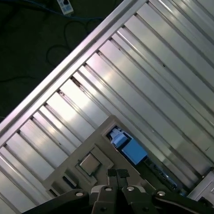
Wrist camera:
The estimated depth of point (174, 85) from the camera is 39.1cm.
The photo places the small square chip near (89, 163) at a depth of 35.5cm.
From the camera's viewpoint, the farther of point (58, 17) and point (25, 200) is point (58, 17).
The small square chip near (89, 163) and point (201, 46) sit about 35.6cm from each other.
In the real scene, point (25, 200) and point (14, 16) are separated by 126.1cm, point to point.
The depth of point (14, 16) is 120.0cm.
